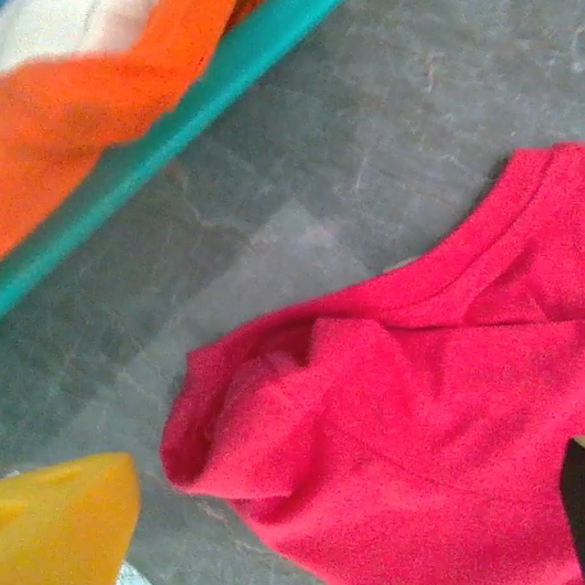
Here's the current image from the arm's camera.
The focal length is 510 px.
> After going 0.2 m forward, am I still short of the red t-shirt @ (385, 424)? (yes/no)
No.
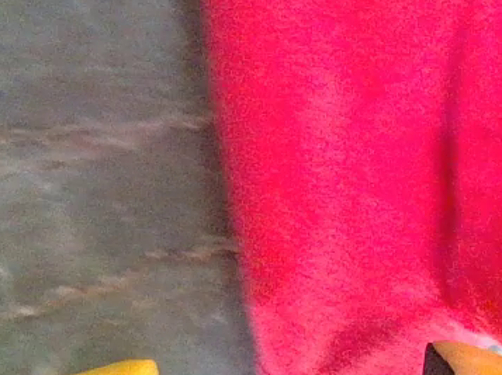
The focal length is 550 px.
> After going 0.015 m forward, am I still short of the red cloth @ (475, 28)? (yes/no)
Yes.
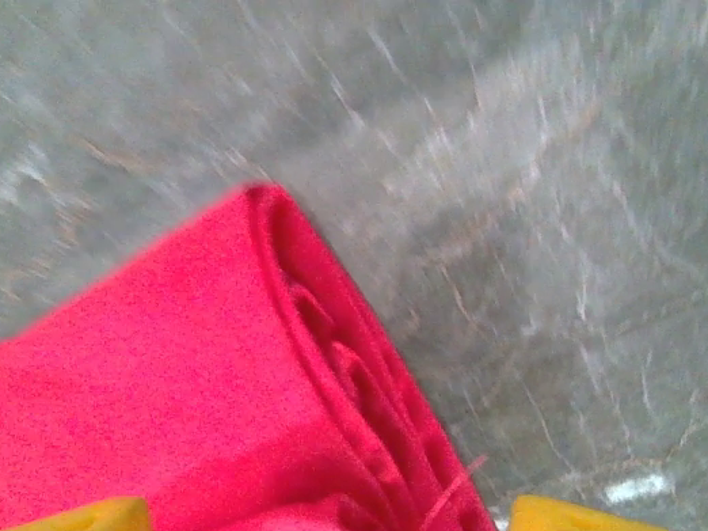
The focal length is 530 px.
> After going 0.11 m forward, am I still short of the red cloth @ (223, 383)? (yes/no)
No.
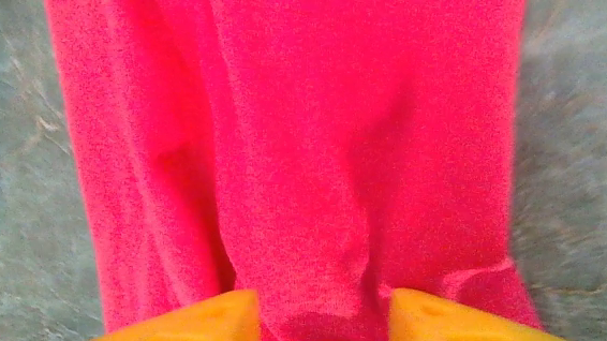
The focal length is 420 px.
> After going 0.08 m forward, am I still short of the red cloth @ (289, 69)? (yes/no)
No.
